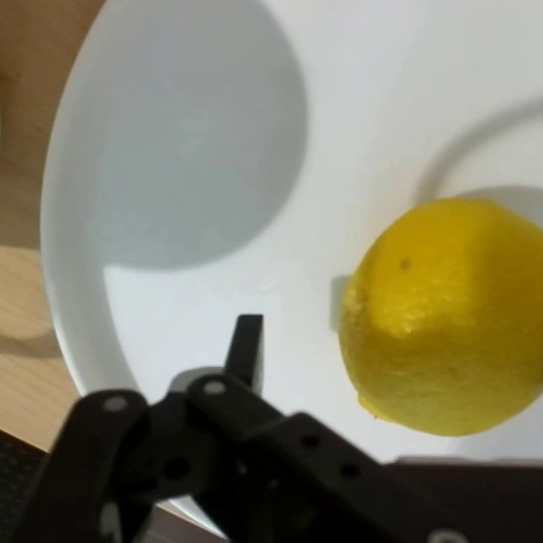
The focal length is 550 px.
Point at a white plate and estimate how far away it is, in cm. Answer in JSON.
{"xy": [268, 119], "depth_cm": 17.2}
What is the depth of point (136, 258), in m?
0.180
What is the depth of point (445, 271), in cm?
14.9
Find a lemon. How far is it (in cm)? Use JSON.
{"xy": [459, 308], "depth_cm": 14.7}
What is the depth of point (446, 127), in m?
0.182
